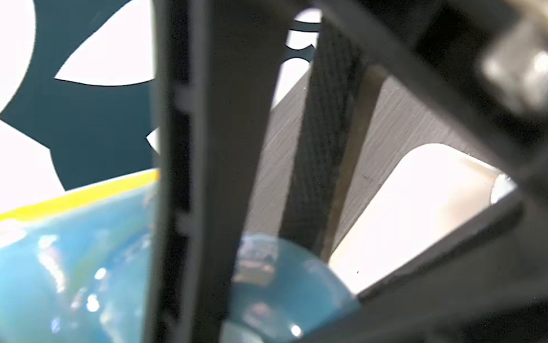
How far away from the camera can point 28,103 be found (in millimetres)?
443

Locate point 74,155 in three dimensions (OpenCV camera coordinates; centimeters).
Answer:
(-19.3, -1.4, 47.6)

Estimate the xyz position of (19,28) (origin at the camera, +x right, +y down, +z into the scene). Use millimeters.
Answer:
(-209, -116, 419)

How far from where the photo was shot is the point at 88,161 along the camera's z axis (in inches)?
19.06

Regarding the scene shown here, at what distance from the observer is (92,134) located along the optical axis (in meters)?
0.478

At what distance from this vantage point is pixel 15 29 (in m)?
0.418

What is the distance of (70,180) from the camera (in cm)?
48.3

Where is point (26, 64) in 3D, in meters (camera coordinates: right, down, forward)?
(-0.210, -0.089, 0.430)

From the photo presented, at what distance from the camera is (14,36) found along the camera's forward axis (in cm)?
42.0

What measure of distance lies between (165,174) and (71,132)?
1.473ft

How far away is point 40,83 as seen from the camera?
441 mm

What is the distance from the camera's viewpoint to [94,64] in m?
0.455

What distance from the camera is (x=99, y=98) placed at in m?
0.468
